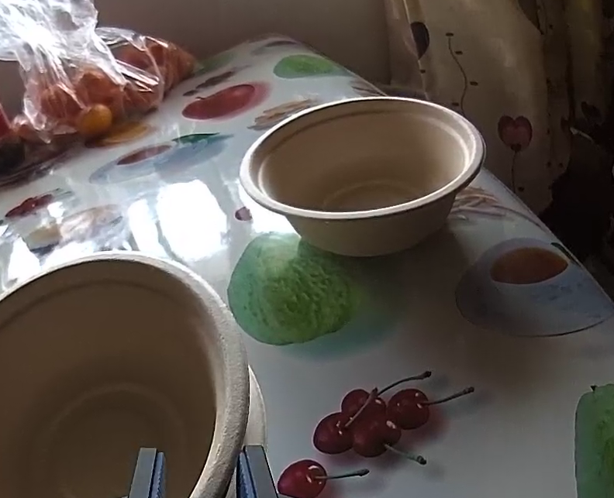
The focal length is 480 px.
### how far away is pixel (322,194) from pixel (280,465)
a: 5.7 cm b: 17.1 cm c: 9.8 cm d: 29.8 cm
b: 17.1 cm

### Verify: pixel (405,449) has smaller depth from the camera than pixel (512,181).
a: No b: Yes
b: Yes

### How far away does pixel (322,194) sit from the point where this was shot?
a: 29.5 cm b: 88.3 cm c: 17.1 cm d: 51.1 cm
a: 29.5 cm

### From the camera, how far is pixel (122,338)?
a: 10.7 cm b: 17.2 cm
b: 17.2 cm

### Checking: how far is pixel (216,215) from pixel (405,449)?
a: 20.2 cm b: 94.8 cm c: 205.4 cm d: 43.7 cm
a: 20.2 cm

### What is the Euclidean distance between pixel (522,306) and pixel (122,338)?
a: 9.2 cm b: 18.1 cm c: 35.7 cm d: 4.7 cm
b: 18.1 cm

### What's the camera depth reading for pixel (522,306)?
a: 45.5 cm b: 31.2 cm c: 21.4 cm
c: 21.4 cm

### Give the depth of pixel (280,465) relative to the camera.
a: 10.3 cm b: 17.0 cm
b: 17.0 cm

